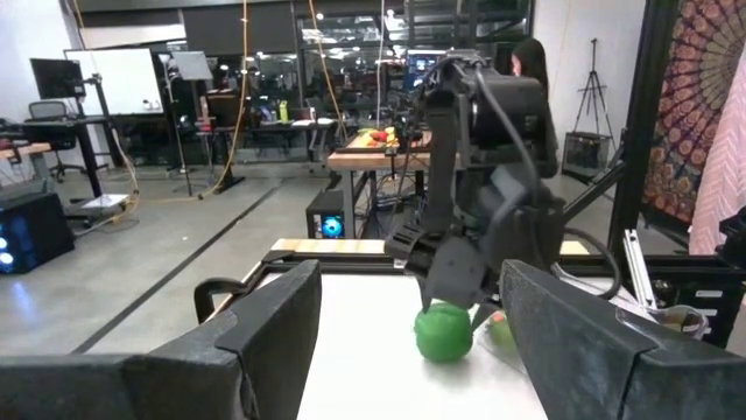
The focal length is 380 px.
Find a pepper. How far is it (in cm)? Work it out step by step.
Position in the image: (444, 333)
Opposite edges: (414, 332), (472, 332)
Span in pixels = 472 − 414 = 58 px
Physical span ≈ 8.1 cm
Distance = focal length × physical span / span in pixels = 380 × 8.1 / 58 = 53.1 cm
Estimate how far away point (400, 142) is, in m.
2.08
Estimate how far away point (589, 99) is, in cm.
476.3
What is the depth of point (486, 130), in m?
0.34
